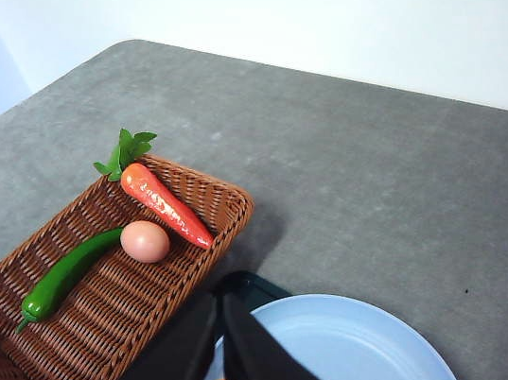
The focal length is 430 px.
Width-wise, the small pinkish egg at (x=145, y=242) comes in at 5.3 centimeters.
The distance of the long green pepper at (x=66, y=274) from the red carrot at (x=165, y=204) is about 12.4 centimeters.
